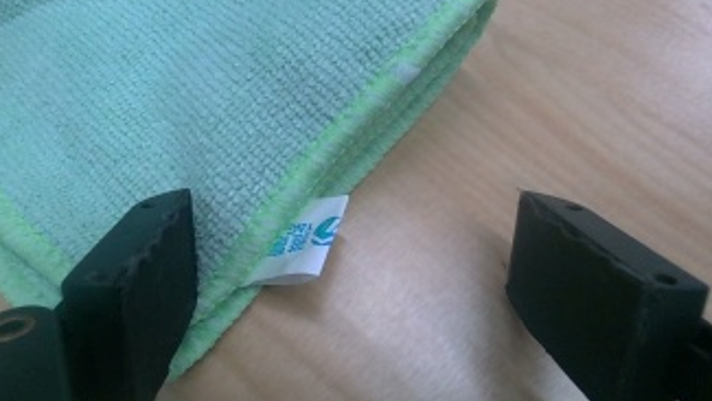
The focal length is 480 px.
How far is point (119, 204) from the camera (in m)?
0.098
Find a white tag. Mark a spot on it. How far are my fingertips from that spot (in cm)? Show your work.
Where the fingertips would meet: pixel (350, 222), depth: about 11.2 cm
White tag: pixel (305, 242), depth: about 10.8 cm
Forward = object depth - fingertip depth = 10.8 - 11.2 = -0.4 cm
Right of the fingertips: about -1.0 cm
Down from the fingertips: about 0.4 cm
Straight-line distance = sqrt(forward^2 + right^2 + down^2) = sqrt((-0.4)^2 + (-1.0)^2 + 0.4^2) = 1.1 cm
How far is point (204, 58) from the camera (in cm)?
10.7
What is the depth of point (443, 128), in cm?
12.4
